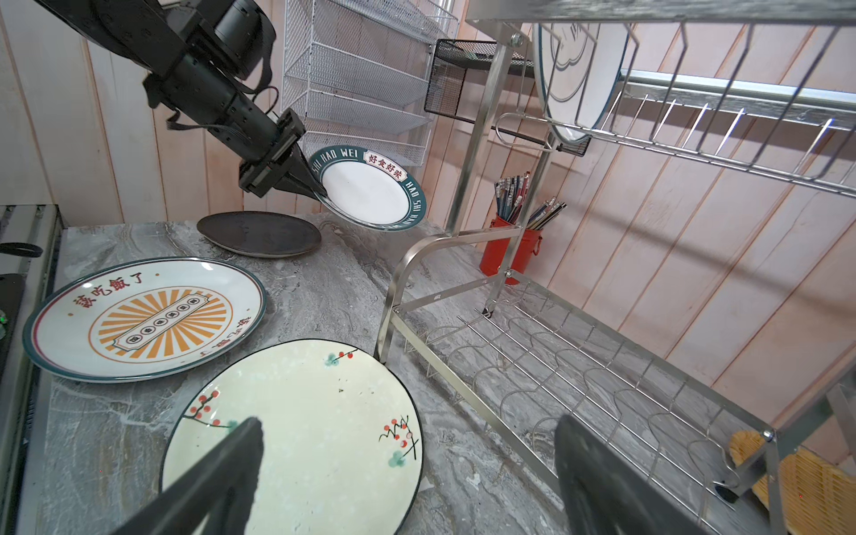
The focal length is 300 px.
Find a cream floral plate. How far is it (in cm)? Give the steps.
Position in the image: (340, 472)
Edges: (171, 437), (422, 437)
Span in pixels = 422 − 171 = 251 px
Real span ≈ 19.6 cm
Distance = focal length × real span ÷ span in pixels = 300 × 19.6 ÷ 251 = 23.4 cm
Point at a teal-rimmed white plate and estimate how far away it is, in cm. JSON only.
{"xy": [147, 318], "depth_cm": 32.9}
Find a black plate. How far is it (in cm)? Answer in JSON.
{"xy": [265, 235], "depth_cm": 54.0}
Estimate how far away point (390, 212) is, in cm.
50.3
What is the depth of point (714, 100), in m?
0.425
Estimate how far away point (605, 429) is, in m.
0.352
